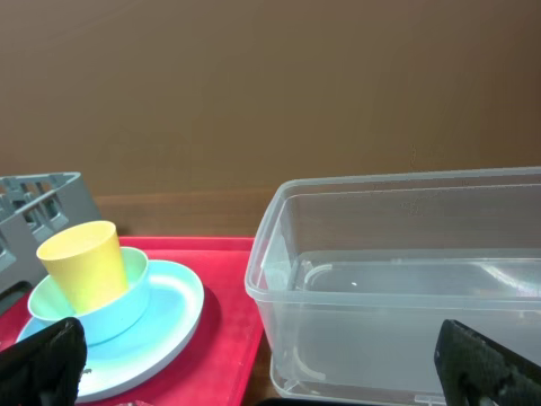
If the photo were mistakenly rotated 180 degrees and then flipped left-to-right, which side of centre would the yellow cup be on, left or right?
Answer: Left
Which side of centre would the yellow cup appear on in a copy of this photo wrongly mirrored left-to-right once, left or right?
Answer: Right
